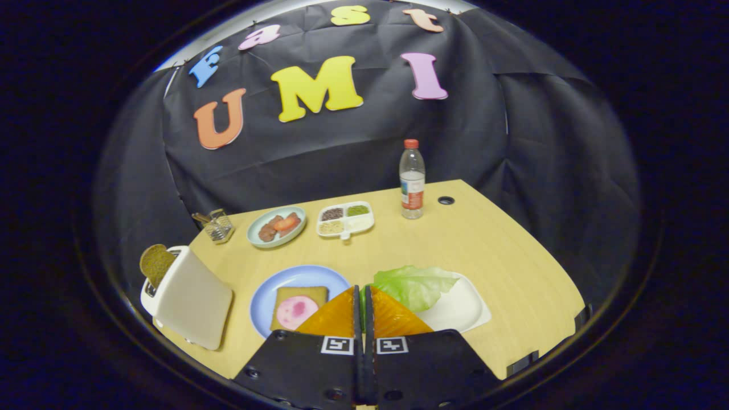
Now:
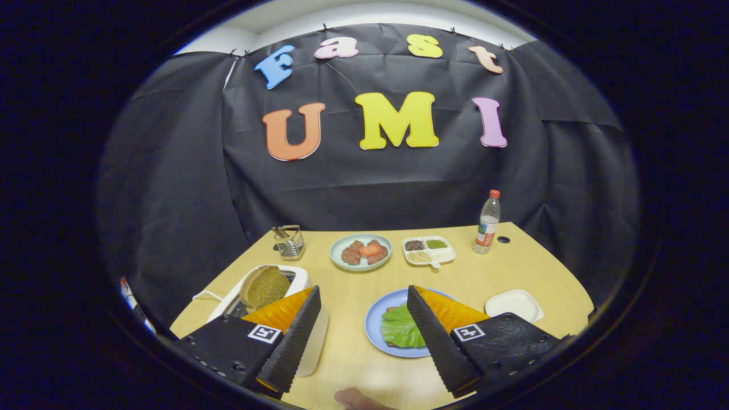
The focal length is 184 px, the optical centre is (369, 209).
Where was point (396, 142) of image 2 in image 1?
[315, 109]
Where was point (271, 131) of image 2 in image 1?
[201, 124]
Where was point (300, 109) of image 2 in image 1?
[224, 98]
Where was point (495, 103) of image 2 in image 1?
[430, 57]
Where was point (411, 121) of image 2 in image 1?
[329, 85]
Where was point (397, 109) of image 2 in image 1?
[314, 77]
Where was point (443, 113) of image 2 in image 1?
[367, 72]
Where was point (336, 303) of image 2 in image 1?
[243, 281]
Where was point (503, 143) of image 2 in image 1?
[442, 95]
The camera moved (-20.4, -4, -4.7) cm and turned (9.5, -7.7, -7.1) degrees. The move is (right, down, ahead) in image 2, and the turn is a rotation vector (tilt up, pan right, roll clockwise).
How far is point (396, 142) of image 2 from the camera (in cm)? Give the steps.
In image 1: (315, 109)
Lens distortion: too large to triangulate
Estimated depth ≈ 75.9 cm
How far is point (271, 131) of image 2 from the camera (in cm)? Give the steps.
In image 1: (201, 124)
Lens distortion: too large to triangulate
Estimated depth ≈ 72.4 cm
